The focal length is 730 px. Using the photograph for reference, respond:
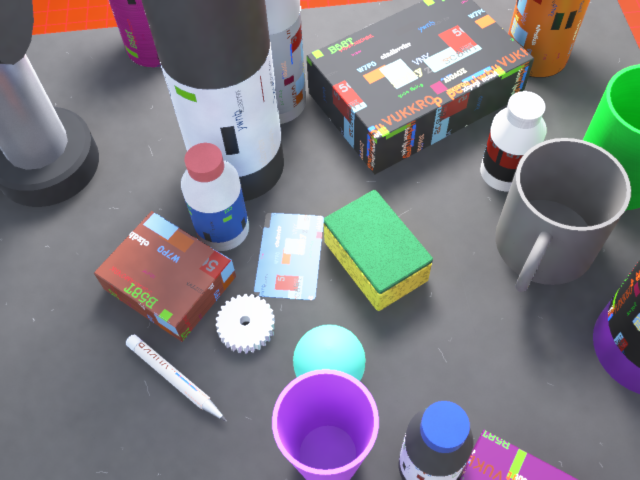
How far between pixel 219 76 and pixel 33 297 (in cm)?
26.7

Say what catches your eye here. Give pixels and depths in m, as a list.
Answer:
- bottle [436, 443]: 0.455 m
- gear [249, 332]: 0.604 m

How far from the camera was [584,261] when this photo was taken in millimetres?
604

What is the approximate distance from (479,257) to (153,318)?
0.289 metres

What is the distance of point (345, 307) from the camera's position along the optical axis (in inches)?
24.67

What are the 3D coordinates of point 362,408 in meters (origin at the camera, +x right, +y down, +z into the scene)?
(0.030, 0.118, 0.510)

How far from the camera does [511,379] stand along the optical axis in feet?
1.936

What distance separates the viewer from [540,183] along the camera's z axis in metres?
0.648

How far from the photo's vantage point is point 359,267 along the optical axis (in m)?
0.603

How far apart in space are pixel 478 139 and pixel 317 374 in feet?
1.074

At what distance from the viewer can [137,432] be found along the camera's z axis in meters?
0.577

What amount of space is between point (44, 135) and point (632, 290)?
1.643 ft

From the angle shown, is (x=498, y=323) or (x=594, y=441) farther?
(x=498, y=323)

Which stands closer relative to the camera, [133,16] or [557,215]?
[557,215]

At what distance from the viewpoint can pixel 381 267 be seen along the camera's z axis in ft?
1.970

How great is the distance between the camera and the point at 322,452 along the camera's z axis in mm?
561

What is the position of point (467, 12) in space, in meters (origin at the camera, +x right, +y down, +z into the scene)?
(0.147, -0.227, 0.726)

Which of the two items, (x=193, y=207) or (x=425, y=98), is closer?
(x=193, y=207)
